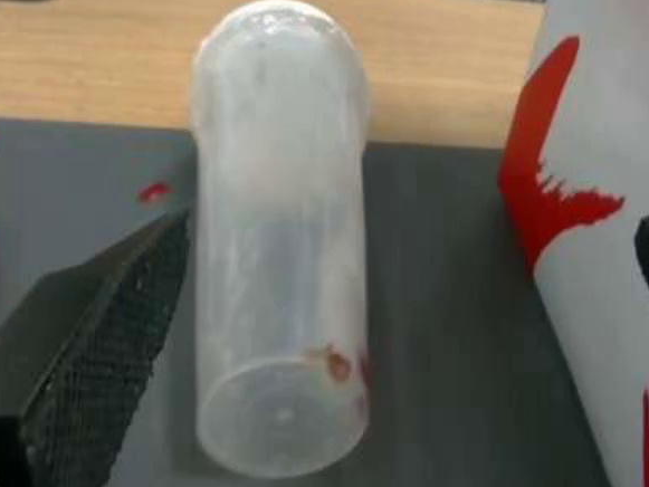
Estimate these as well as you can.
the dark grey mat @ [452, 336]-point [370, 433] closer to camera:
point [370, 433]
point [285, 251] depth value (centimeters):
19.6
distance the dark grey mat @ [452, 336] to point [450, 345] (centimeters):
0.4
